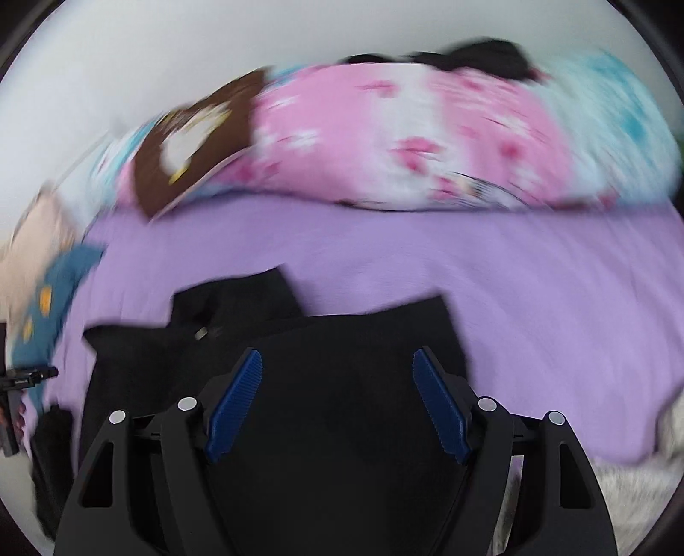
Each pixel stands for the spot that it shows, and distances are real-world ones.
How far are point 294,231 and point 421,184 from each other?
0.189m

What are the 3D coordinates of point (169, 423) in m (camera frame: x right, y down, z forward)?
(-0.053, 0.042, 0.061)

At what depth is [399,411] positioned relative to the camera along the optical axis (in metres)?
0.191

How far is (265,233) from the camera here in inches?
15.01

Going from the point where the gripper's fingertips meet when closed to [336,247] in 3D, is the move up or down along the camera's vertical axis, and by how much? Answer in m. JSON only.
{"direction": "up", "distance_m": 0.089}

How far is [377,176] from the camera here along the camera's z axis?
0.325 metres

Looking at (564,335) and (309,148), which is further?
(309,148)

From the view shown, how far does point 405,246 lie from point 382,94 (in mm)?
229

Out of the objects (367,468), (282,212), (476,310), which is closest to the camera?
(367,468)

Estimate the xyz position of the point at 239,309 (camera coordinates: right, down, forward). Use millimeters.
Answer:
(-113, 24, 275)

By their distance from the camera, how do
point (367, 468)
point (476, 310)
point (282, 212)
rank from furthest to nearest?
1. point (282, 212)
2. point (476, 310)
3. point (367, 468)

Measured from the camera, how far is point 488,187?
11.77 inches

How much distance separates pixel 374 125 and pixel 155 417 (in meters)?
0.375

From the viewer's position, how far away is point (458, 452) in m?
0.065

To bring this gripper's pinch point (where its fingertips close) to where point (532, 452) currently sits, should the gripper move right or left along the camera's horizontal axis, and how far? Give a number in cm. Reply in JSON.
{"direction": "right", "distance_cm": 6.4}

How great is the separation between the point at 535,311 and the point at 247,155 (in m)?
0.444

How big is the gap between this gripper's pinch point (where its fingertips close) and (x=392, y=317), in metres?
0.121

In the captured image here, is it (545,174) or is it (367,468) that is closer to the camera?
(367,468)

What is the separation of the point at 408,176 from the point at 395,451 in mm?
310

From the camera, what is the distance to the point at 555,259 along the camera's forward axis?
0.258 metres

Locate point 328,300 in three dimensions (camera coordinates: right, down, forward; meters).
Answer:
(-0.015, 0.014, 0.303)

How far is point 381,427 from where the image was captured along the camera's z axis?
0.612ft

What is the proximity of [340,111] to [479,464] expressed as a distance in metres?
0.394

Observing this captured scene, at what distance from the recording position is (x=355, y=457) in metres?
0.177

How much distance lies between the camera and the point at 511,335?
23.3cm

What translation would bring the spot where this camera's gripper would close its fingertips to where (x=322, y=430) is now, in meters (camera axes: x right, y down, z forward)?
(-0.017, 0.080, 0.064)

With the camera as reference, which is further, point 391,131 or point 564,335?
point 391,131
